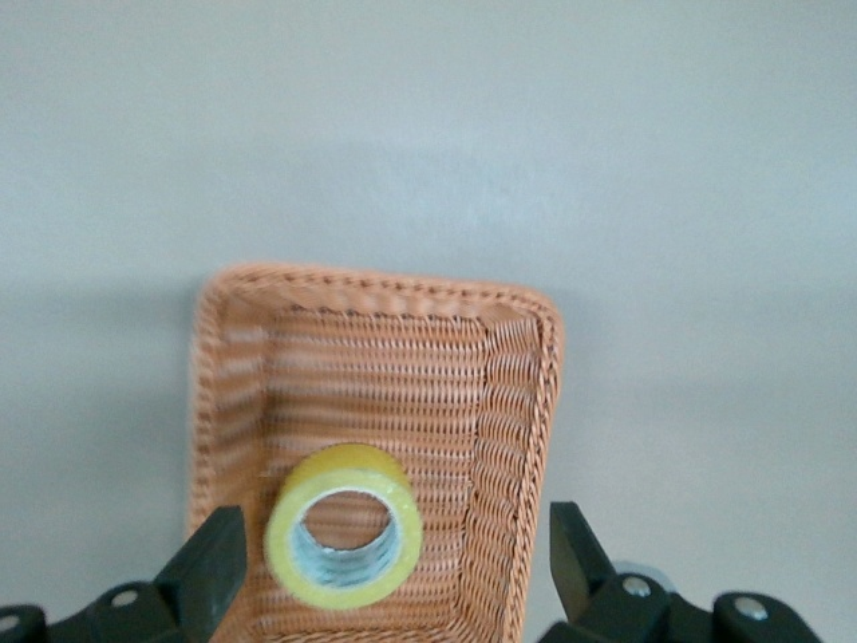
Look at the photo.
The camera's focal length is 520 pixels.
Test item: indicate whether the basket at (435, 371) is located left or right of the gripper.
right
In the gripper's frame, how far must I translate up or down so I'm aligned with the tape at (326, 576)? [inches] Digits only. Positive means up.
-6.1
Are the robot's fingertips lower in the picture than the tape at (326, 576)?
no
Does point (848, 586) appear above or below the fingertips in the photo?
below
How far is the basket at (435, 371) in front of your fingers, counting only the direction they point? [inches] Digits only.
9.6
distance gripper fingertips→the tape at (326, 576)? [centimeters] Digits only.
26.7
